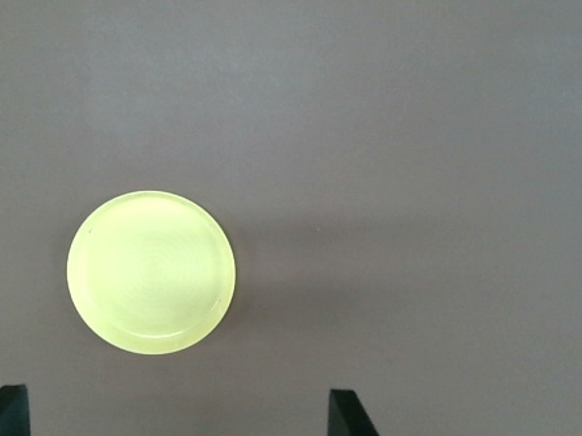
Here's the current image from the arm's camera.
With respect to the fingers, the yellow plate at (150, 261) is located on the left.
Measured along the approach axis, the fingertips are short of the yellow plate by 41 centimeters.
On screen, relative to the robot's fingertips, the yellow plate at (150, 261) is higher.
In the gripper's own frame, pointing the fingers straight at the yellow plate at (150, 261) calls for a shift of 6 centimeters to the left and 4 centimeters down.
